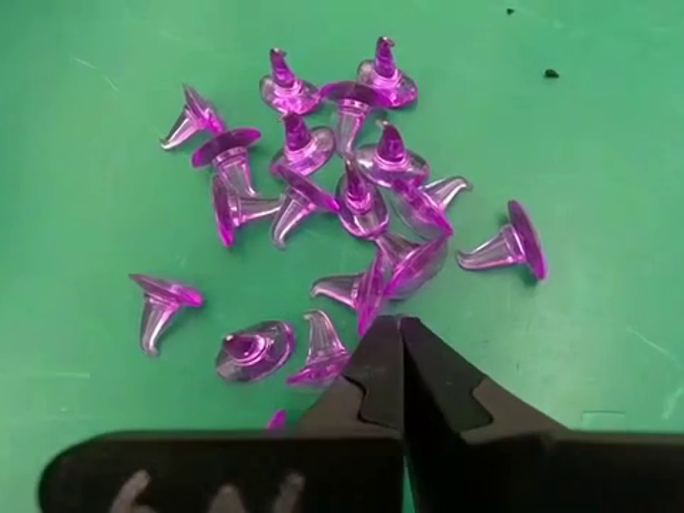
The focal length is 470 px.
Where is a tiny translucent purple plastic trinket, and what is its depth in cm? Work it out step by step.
Pixel: (382, 76)
Endpoints: (373, 58), (416, 93)
Apparent span = √((416 - 373)² + (93 - 58)²) = 55 px
Real span ≈ 1.8 cm
Depth = focal length × real span / apparent span = 470 × 1.8 / 55 = 15.4 cm
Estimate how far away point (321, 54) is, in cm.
17.0
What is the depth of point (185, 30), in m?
0.183
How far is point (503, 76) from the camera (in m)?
0.157
